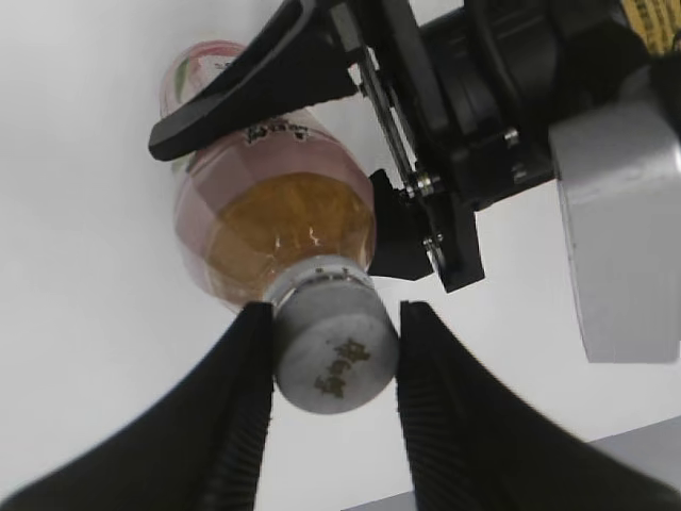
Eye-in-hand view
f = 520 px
If you measured from the camera, would the point at x=304, y=203 or the cap @ x=335, y=356 be closer?
Of the point at x=304, y=203 and the cap @ x=335, y=356, the camera is closer to the cap @ x=335, y=356.
I want to know how far the point at x=532, y=472 is from the cap @ x=335, y=356. In mm, please.
distance from the point at x=532, y=472 to the cap @ x=335, y=356 is roughly 57 millimeters
From where this photo was taken, how far away is the point at x=532, y=472, in mm?
From where the picture was taken, the point at x=532, y=472 is about 62 millimeters away.
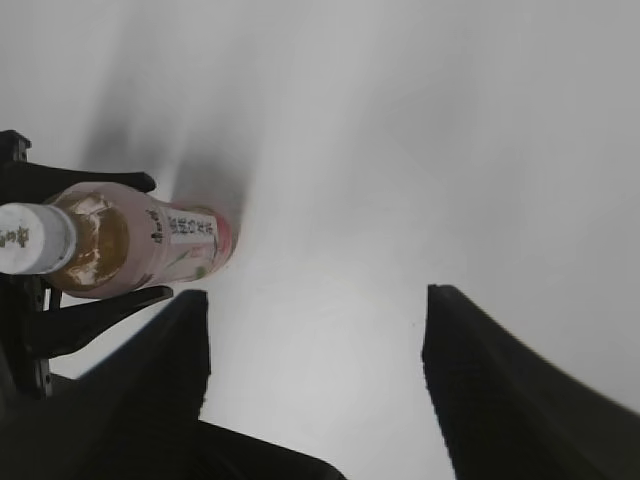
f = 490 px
If you measured from the camera, would the point at x=403, y=437 or the point at x=171, y=261 be closer?
Of the point at x=403, y=437 and the point at x=171, y=261, the camera is closer to the point at x=171, y=261.
I want to know how far the bottle @ x=131, y=246 is from the point at x=403, y=437. In mm, please.
distance from the bottle @ x=131, y=246 to the point at x=403, y=437 is roughly 274 millimeters
From where this photo was taken, how far away is the bottle @ x=131, y=246, in mm?
From where the picture was taken, the bottle @ x=131, y=246 is about 244 millimeters away.
